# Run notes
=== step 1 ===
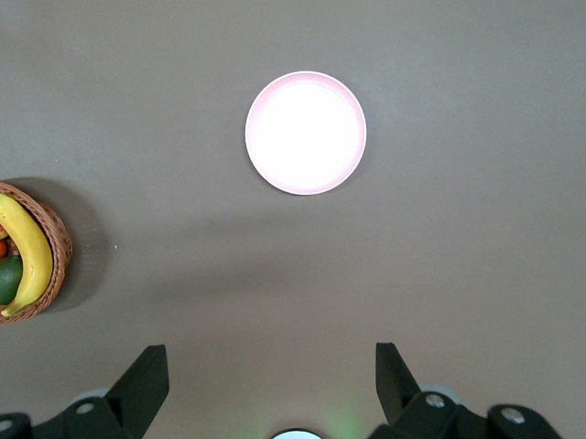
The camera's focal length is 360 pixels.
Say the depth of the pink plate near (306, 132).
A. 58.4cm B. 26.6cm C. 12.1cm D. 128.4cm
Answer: A.
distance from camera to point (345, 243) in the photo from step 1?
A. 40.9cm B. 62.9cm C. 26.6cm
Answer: B.
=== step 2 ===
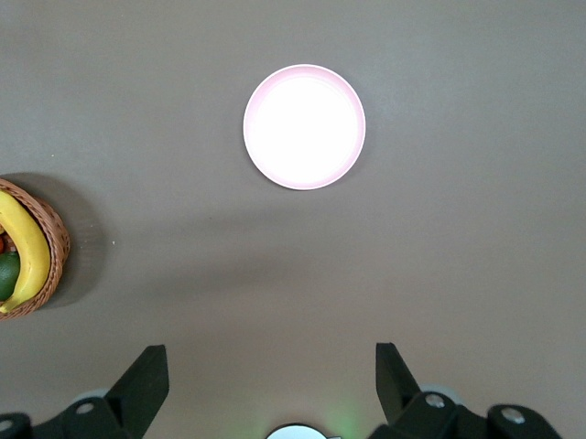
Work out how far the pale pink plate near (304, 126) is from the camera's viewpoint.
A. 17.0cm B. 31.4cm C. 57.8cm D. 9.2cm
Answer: C.
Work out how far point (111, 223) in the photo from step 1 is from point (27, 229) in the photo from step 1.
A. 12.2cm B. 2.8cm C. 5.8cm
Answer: A.
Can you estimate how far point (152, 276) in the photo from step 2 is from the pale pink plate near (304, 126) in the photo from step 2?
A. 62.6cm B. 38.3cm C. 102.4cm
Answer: B.
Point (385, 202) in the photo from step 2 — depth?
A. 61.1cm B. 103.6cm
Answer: A.
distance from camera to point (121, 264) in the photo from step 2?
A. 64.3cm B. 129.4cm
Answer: A.
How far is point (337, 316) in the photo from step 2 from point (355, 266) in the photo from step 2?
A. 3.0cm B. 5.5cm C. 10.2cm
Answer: C.
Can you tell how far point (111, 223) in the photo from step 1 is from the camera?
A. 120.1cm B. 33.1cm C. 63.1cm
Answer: C.
